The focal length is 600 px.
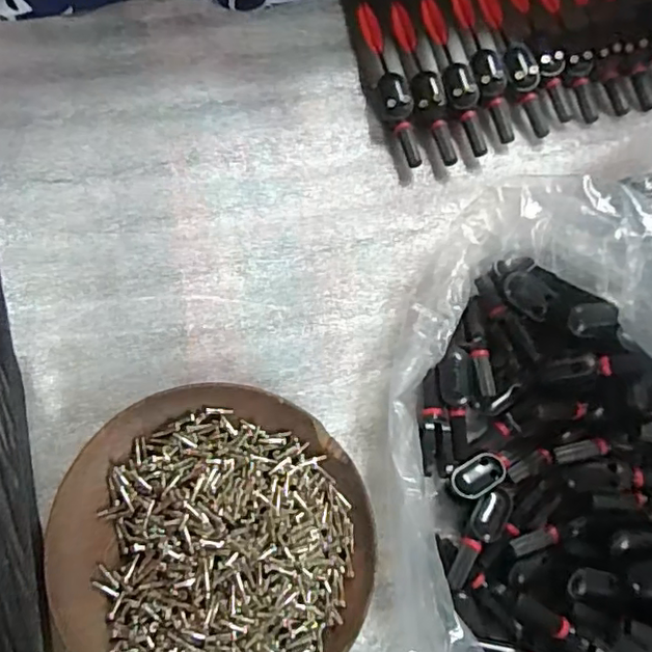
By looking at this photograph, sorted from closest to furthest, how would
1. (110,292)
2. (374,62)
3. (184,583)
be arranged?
(184,583) < (110,292) < (374,62)

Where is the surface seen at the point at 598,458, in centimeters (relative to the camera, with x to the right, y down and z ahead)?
(10.1, 5.1, 24.1)

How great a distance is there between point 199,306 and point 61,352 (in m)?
0.06

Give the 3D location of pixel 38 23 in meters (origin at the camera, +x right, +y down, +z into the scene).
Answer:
(-0.127, -0.133, 0.255)

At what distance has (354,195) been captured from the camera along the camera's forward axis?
268mm

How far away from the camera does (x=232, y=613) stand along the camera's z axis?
0.20 meters

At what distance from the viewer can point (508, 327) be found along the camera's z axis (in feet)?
0.79

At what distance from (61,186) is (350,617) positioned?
0.666 feet

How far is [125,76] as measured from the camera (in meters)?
0.26

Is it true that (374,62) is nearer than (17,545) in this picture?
No

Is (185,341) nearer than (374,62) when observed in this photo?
Yes

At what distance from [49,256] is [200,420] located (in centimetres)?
9.2

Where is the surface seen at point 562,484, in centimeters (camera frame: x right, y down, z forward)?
(8.8, 6.1, 24.1)

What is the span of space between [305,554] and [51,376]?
0.12 meters

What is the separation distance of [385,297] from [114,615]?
6.23 inches

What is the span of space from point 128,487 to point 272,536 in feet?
0.18

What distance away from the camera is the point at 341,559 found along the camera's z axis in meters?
0.22

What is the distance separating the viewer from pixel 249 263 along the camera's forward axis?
251mm

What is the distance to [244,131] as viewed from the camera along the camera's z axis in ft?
0.87

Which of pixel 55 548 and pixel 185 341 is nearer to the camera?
pixel 55 548

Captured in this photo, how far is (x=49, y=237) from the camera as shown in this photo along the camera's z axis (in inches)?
9.20

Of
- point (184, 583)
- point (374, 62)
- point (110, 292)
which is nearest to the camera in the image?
point (184, 583)

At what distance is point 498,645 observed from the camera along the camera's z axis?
0.718ft
